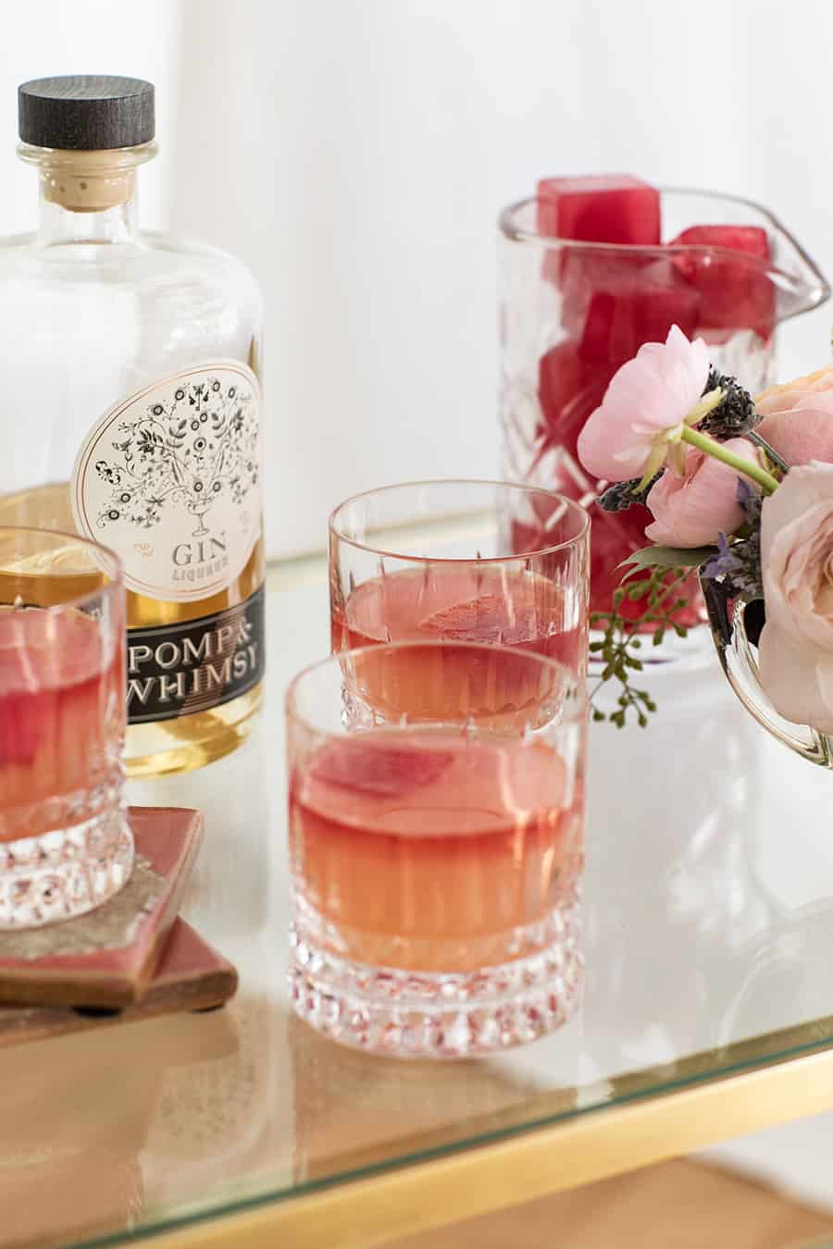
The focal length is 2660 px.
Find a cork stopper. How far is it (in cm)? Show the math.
Location: (86, 136)
Edge pixels: (61, 78), (115, 206)
Apparent span = √((115 - 61)² + (206 - 78)²) = 139 px
Actual span ≈ 4.1 cm
Depth = focal length × actual span / apparent span = 2660 × 4.1 / 139 = 78.5 cm
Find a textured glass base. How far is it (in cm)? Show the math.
Location: (440, 996)
Edge pixels: (295, 1007), (579, 989)
Apparent span = √((579 - 295)² + (1007 - 989)²) = 285 px
Actual span ≈ 7.4 cm
Depth = focal length × actual span / apparent span = 2660 × 7.4 / 285 = 69.1 cm
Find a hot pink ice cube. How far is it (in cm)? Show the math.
Location: (637, 314)
Edge pixels: (579, 347), (689, 285)
Apparent span = √((689 - 579)² + (347 - 285)²) = 126 px
Actual span ≈ 4.2 cm
Depth = focal length × actual span / apparent span = 2660 × 4.2 / 126 = 88.7 cm
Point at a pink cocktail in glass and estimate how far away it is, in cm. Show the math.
Location: (433, 852)
Edge pixels: (429, 642), (437, 1051)
Apparent span = √((437 - 429)² + (1051 - 642)²) = 409 px
Actual span ≈ 10.6 cm
Depth = focal length × actual span / apparent span = 2660 × 10.6 / 409 = 68.9 cm
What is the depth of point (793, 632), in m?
0.726
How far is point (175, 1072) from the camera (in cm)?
70.5
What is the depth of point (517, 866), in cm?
67.7
